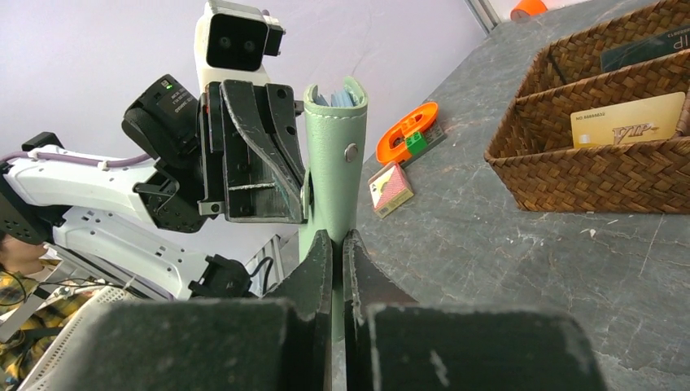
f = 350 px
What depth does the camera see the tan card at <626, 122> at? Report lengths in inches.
12.4 in.
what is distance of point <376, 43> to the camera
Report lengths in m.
0.785 m.
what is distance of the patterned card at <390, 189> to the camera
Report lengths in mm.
Approximately 569 mm.
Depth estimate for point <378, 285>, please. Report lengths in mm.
Close to 87 mm.
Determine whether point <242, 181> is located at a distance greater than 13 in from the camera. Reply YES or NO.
NO
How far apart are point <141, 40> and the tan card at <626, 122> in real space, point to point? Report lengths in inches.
It's about 29.9 in.
